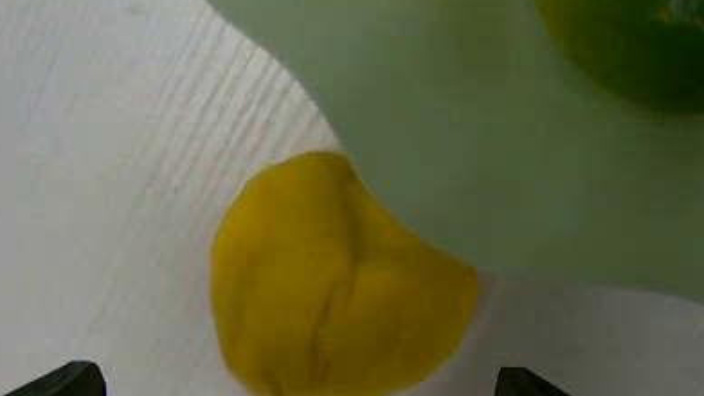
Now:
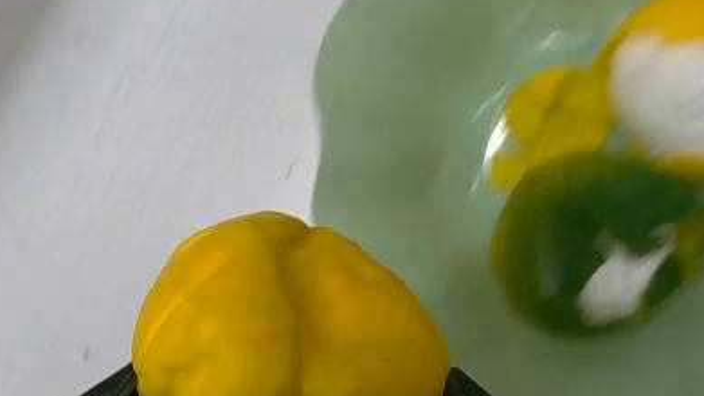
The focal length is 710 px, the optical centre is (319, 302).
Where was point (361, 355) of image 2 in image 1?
moved
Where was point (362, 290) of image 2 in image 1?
moved
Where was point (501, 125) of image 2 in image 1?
out of view
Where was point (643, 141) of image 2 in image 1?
out of view
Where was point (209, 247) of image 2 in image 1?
moved
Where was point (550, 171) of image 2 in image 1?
out of view
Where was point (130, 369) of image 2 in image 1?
on the gripper
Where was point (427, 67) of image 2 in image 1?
out of view
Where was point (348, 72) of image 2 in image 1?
out of view
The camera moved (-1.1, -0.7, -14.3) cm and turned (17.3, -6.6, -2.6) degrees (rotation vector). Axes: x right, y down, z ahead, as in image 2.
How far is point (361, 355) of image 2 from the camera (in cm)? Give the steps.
Match in image 1: it moved, so can't triangulate
Depth ≈ 12.3 cm
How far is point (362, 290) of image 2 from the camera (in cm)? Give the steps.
Match in image 1: it moved, so can't triangulate
Depth ≈ 13.1 cm
